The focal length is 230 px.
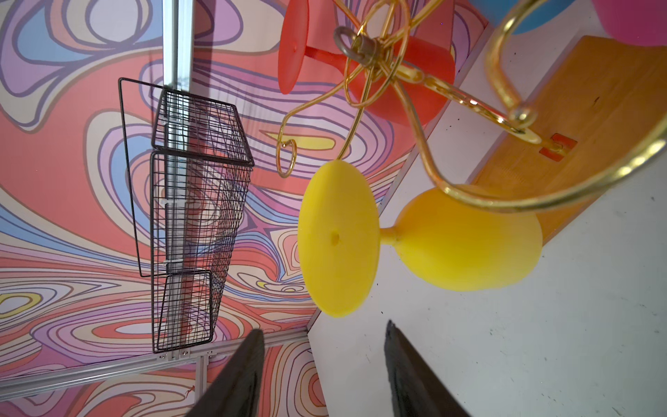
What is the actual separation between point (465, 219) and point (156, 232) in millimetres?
543

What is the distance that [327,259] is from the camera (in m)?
0.13

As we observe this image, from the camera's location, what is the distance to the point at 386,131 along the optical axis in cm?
49.0

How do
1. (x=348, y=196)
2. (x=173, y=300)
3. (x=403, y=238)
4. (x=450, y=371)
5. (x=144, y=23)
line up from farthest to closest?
(x=173, y=300), (x=450, y=371), (x=144, y=23), (x=403, y=238), (x=348, y=196)

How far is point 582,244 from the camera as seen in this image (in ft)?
0.91

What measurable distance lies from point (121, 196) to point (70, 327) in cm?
41.1

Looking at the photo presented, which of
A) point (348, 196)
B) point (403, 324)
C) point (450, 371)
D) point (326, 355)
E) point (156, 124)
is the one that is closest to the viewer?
point (348, 196)

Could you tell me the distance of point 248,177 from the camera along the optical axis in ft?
0.82

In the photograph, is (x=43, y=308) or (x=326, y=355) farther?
(x=326, y=355)

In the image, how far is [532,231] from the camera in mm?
168

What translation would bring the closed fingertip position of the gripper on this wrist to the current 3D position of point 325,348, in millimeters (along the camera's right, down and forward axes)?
(21, 393, 693)

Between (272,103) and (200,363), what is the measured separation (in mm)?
791

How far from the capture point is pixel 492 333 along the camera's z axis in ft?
1.17

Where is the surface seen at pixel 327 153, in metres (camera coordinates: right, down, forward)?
(0.015, -0.107, 0.485)

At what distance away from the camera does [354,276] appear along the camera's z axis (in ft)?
0.35

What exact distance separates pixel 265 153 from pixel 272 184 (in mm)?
71

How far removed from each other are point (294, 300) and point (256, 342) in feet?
2.51

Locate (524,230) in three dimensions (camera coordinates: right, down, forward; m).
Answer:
(0.142, 0.014, 0.162)

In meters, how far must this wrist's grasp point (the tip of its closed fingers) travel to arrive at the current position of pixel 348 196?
0.06

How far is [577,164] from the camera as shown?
0.27 meters

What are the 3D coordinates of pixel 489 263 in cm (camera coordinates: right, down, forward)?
(11.2, 3.4, 15.3)

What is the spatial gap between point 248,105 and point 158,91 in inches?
4.92

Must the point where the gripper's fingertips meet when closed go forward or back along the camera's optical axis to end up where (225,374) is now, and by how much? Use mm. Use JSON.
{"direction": "back", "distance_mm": 25}

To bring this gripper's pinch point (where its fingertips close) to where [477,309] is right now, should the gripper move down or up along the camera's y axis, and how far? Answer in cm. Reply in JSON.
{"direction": "down", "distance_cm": 10.4}

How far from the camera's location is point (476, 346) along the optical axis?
37.4 cm

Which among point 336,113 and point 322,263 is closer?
point 322,263

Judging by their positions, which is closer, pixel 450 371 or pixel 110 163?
pixel 110 163
